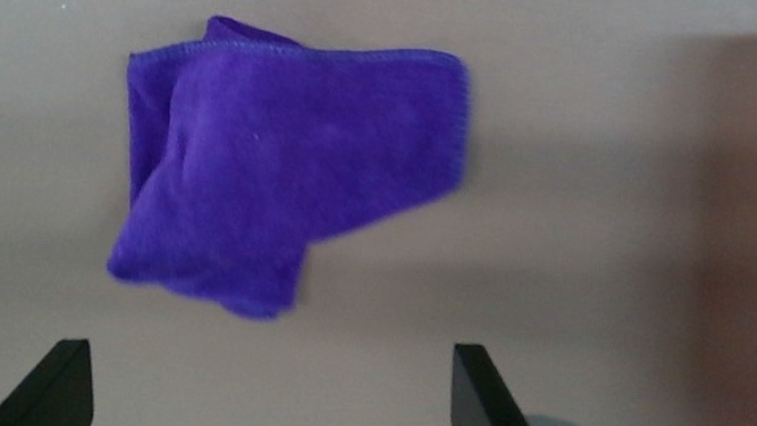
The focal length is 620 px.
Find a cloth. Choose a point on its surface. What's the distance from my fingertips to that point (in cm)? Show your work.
Where the fingertips would meet: pixel (278, 357), depth ~ 16.4 cm
Cloth: pixel (274, 146), depth ~ 28.0 cm
Ahead = object depth - fingertip depth = 28.0 - 16.4 = 11.6 cm
Right of the fingertips ~ -0.9 cm
Down from the fingertips ~ -5.4 cm
Distance = sqrt(ahead**2 + right**2 + down**2) = sqrt(11.6**2 + (-0.9)**2 + (-5.4)**2) = 12.8 cm
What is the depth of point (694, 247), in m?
0.31
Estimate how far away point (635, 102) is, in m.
0.30
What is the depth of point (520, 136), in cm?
30.8
